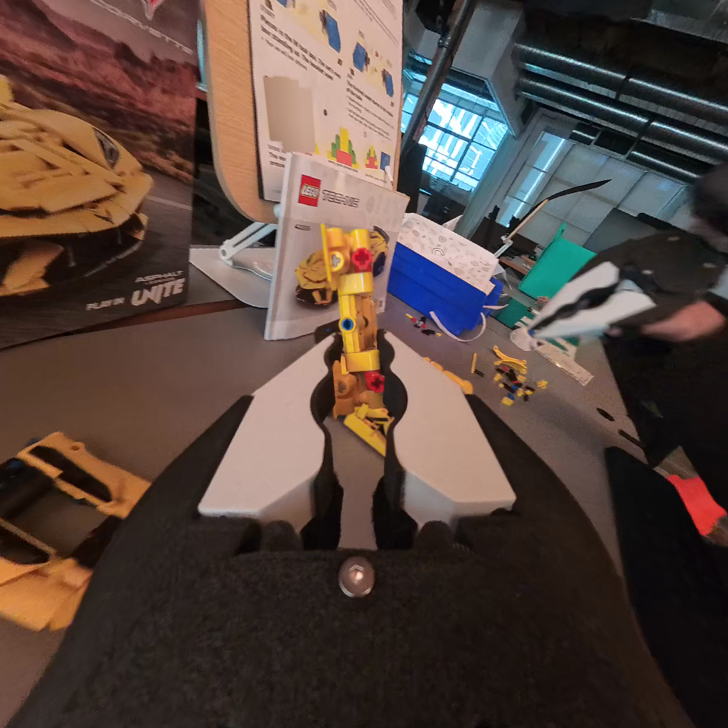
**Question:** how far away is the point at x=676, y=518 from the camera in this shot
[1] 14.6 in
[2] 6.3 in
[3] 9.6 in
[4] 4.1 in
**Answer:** [1]

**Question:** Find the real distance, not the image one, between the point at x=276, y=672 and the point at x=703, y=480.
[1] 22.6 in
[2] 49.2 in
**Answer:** [1]

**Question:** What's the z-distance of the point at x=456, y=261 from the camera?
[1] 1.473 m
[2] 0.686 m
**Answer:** [2]

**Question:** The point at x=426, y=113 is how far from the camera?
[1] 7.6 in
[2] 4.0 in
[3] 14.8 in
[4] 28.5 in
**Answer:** [4]

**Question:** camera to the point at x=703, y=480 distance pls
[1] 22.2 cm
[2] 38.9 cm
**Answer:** [2]

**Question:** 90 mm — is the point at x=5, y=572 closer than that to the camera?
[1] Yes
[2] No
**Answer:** [2]

